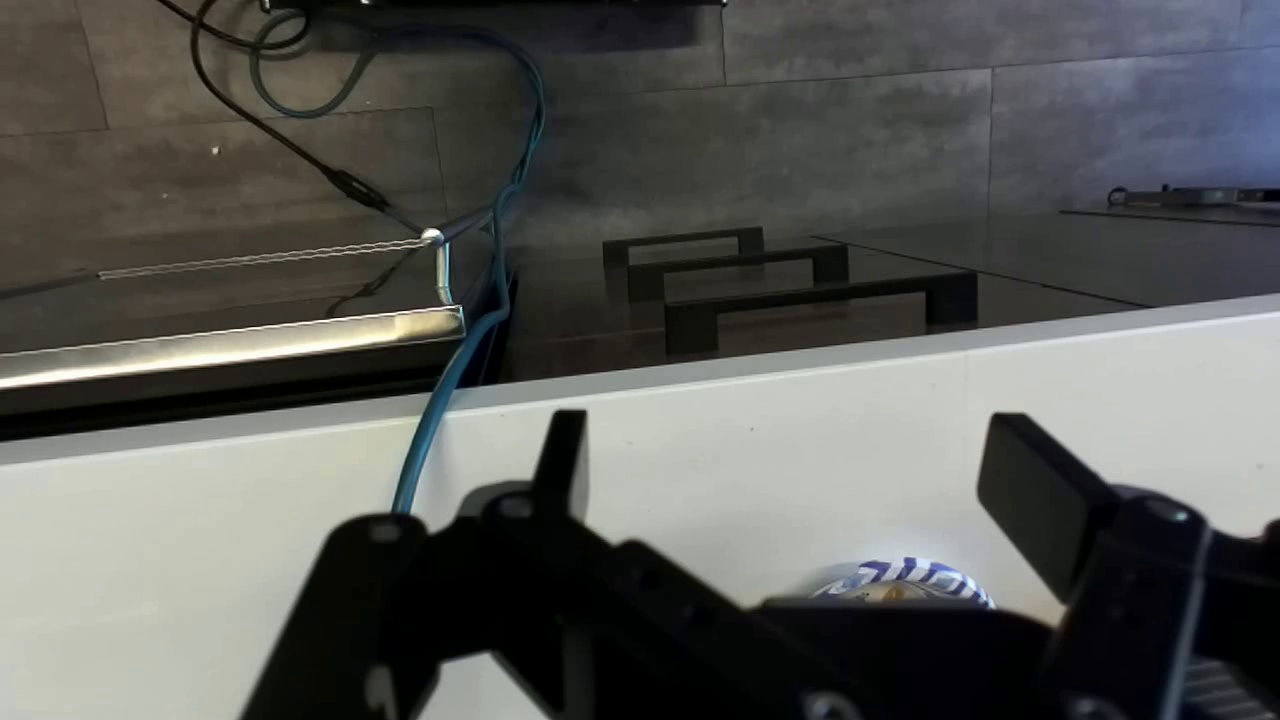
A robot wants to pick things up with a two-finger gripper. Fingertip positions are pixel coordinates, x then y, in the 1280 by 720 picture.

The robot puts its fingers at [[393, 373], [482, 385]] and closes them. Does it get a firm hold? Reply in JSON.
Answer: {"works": false, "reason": "slips"}

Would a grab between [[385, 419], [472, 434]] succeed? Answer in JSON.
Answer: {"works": true}

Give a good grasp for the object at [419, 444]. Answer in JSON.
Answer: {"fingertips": [[395, 421], [458, 440]]}

